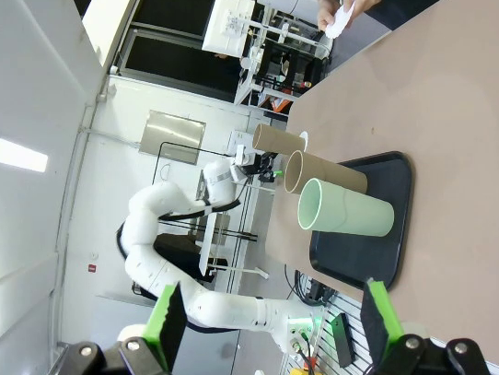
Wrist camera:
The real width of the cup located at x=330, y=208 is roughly 7 centimeters.
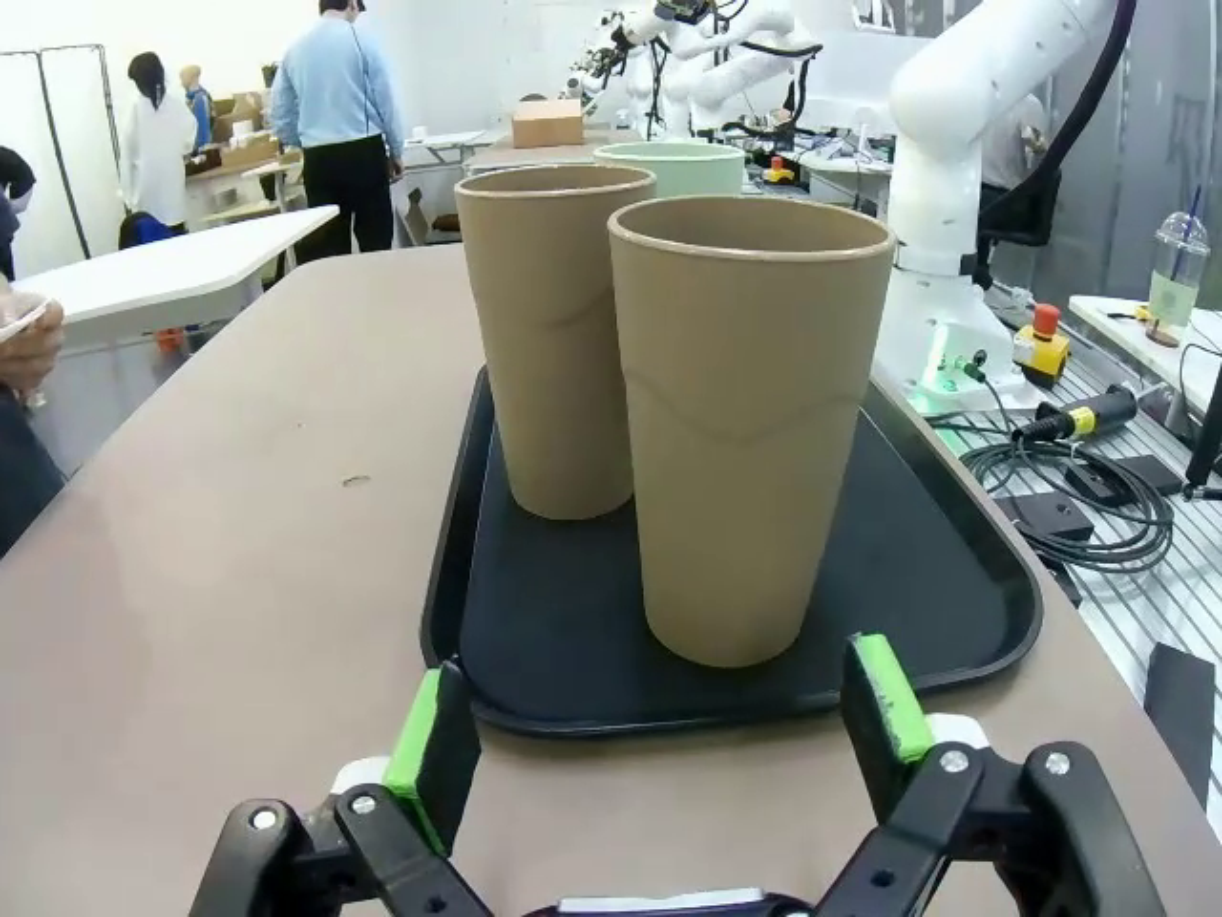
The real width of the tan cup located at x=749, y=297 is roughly 7 centimeters.
